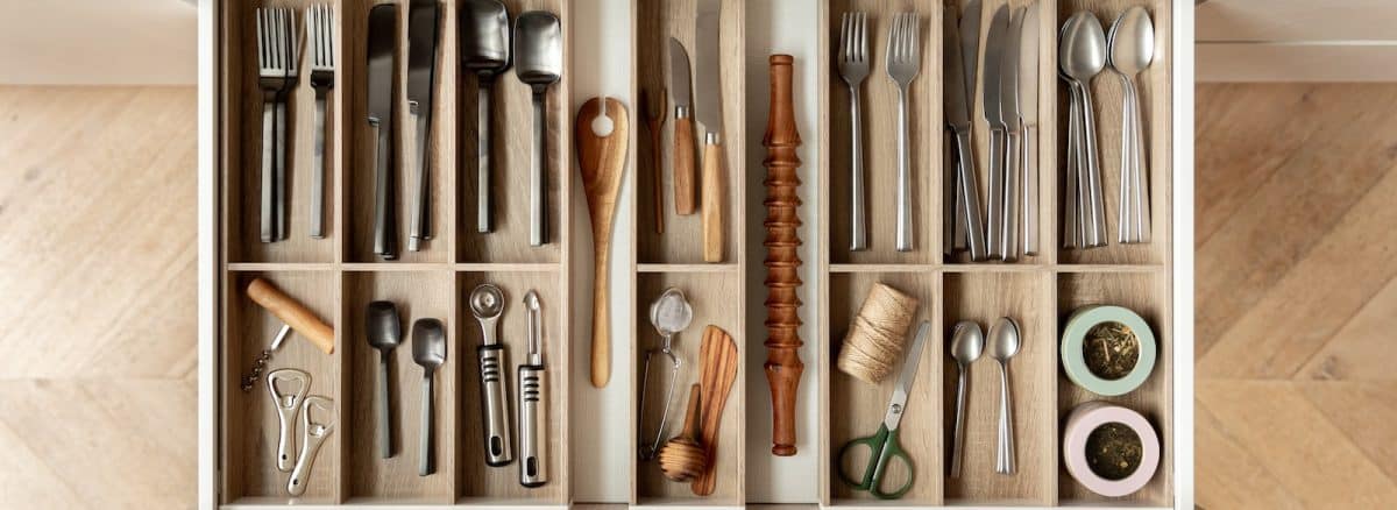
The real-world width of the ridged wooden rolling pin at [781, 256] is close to 0.026 metres.
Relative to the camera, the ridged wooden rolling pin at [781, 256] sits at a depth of 1.024 metres.
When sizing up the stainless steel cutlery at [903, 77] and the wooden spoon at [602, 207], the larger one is the wooden spoon.
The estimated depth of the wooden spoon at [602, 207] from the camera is 1.051 metres.
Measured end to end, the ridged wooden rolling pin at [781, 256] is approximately 0.339 metres.
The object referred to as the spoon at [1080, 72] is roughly 0.200 metres long.
